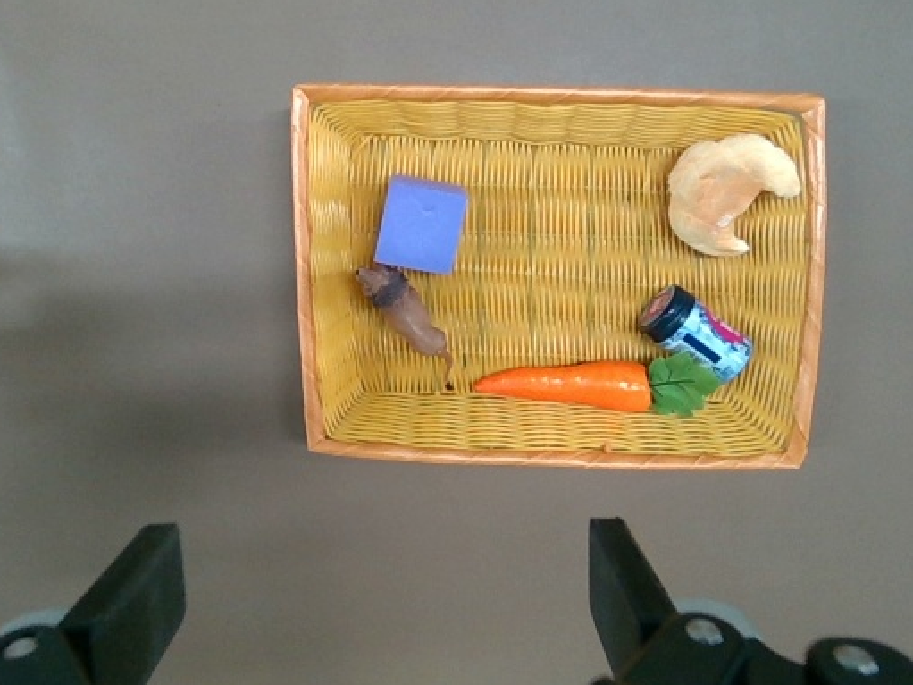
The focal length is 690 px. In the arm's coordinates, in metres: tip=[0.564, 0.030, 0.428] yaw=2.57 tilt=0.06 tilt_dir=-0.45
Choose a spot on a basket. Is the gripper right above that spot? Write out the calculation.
Basket: pixel (567, 247)
Spot straight below the gripper: (447, 287)
Offset right in the picture: about 0.100 m
Offset up in the picture: about 0.033 m
Picture right, in the arm's axes = (cos(yaw), sin(yaw)) = (cos(2.57), sin(2.57)) = (-0.841, 0.541)
Picture up, in the arm's axes = (-sin(yaw), cos(yaw)) = (-0.541, -0.841)
Move = offset right * picture right + offset up * picture up = 0.100 * (-0.841, 0.541) + 0.033 * (-0.541, -0.841) = (-0.102, 0.026) m
New position = tip + move = (0.564, 0.030) + (-0.102, 0.026) = (0.462, 0.056) m
Distance to move = sqrt((-0.102)^2 + 0.026^2) = 0.105 m
Lined up (within 0.02 m)? 0.105 >= 0.02, so no
